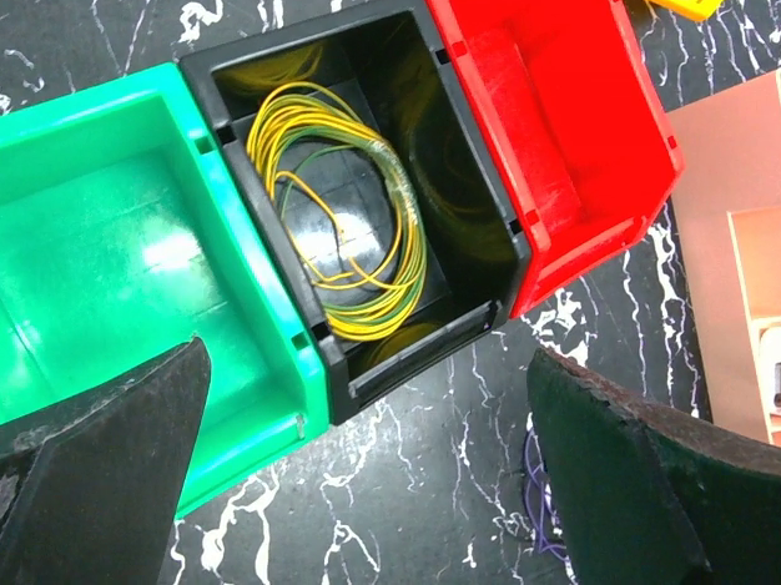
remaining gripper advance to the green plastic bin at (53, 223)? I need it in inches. 4.4 in
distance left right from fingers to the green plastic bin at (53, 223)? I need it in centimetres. left: 15.4 cm
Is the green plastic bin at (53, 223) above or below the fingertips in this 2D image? above
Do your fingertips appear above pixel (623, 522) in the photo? yes
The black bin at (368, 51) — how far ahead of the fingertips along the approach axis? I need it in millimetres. 194 mm
